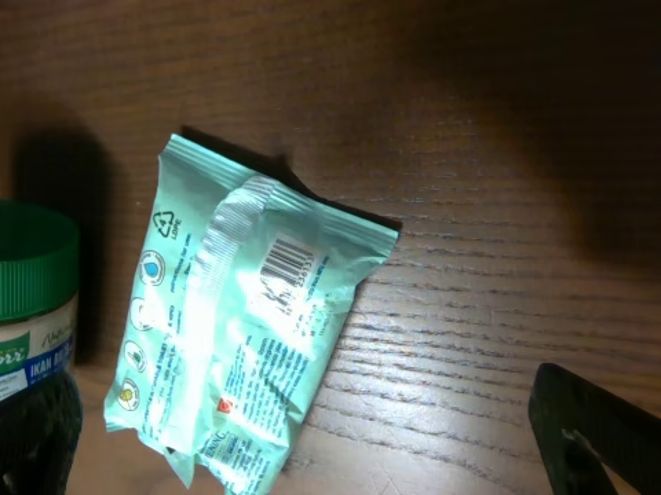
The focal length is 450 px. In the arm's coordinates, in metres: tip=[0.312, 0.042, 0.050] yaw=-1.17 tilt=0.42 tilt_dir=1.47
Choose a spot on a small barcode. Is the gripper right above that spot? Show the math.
Small barcode: at (288, 263)
Spot straight below the gripper: (366, 308)
Gap right in the picture ≈ -0.021 m
Gap up in the picture ≈ 0.018 m
Picture right, in the arm's axes = (cos(yaw), sin(yaw)) = (cos(-1.17), sin(-1.17)) = (0.390, -0.921)
Picture up, in the arm's axes = (-sin(yaw), cos(yaw)) = (0.921, 0.390)
Move = gap right × picture right + gap up × picture up = -0.021 × (0.390, -0.921) + 0.018 × (0.921, 0.390) = (0.008, 0.026) m
Target = tip + move = (0.312, 0.042) + (0.008, 0.026) = (0.320, 0.068) m
Length of the move = √(0.008² + 0.026²) = 0.027 m
Lined up (within 0.02 m)? 0.027 ≥ 0.02, so no
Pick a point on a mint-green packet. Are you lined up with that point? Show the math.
Mint-green packet: at (256, 260)
Spot straight below the gripper: (366, 308)
Gap right in the picture ≈ -0.032 m
Gap up in the picture ≈ 0.018 m
Picture right, in the arm's axes = (cos(yaw), sin(yaw)) = (cos(-1.17), sin(-1.17)) = (0.390, -0.921)
Picture up, in the arm's axes = (-sin(yaw), cos(yaw)) = (0.921, 0.390)
Move = gap right × picture right + gap up × picture up = -0.032 × (0.390, -0.921) + 0.018 × (0.921, 0.390) = (0.004, 0.036) m
Target = tip + move = (0.312, 0.042) + (0.004, 0.036) = (0.316, 0.078) m
Length of the move = √(0.004² + 0.036²) = 0.036 m
Lined up (within 0.02 m)? 0.036 ≥ 0.02, so no
